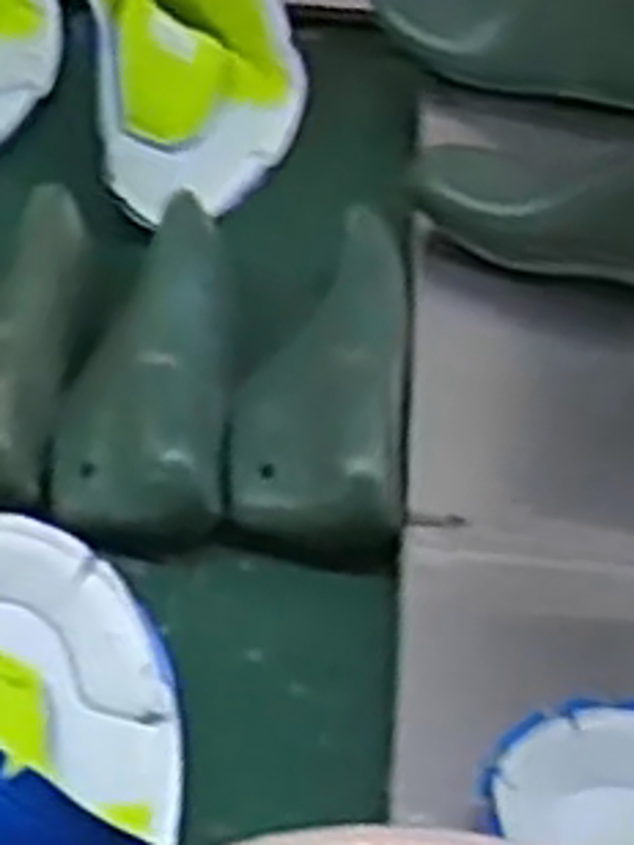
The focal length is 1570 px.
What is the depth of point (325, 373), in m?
0.774
